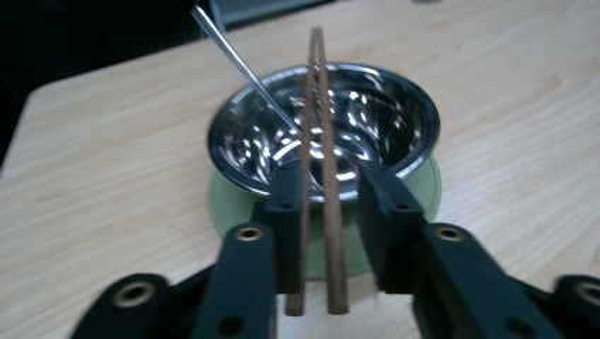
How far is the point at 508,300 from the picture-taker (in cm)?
5.3

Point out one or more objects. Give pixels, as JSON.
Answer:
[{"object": "thin metal rod", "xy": [244, 69]}, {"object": "pale green saucer", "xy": [425, 184]}]

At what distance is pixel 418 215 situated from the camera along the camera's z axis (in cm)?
7.5
